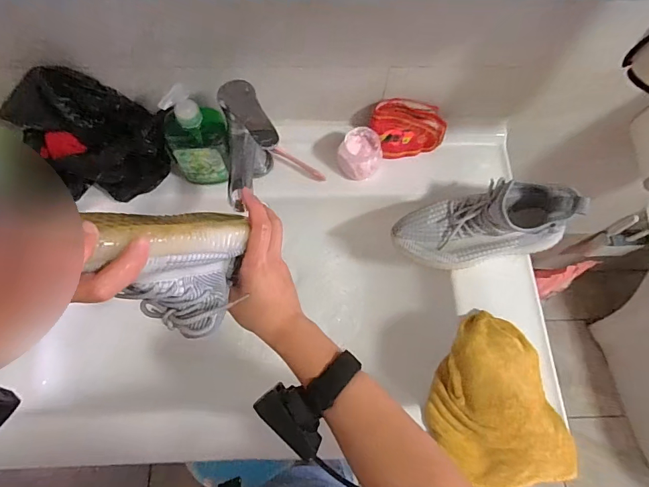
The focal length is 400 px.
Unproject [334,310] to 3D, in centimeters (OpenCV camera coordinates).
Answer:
(1.8, 11.2, 67.5)

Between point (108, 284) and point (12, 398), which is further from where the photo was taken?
point (12, 398)

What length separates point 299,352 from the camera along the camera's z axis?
38.5 cm

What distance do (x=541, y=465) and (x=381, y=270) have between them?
333 millimetres

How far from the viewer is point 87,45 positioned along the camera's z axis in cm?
51.7

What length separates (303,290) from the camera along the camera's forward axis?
69.7 cm

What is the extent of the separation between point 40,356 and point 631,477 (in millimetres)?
1536

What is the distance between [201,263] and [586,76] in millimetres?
602

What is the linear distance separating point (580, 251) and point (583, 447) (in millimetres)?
646

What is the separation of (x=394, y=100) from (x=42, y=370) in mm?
598

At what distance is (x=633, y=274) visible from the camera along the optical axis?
116.7 centimetres

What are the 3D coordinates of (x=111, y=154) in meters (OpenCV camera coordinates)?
(-0.306, -0.128, 0.576)

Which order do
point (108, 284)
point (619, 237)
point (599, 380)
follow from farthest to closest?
point (599, 380), point (619, 237), point (108, 284)

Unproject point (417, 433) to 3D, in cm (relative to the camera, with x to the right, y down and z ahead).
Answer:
(8.1, 16.6, 34.9)

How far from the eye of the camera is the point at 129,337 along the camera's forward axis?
0.573 metres

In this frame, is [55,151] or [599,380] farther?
[599,380]

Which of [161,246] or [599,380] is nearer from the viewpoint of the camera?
[161,246]

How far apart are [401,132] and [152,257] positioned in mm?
439

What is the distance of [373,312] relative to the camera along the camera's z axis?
2.138 ft

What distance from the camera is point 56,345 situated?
52.5 centimetres

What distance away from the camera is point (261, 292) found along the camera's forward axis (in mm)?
392

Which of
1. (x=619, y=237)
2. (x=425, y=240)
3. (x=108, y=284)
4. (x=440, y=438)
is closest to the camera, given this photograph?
(x=108, y=284)

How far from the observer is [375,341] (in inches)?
24.96
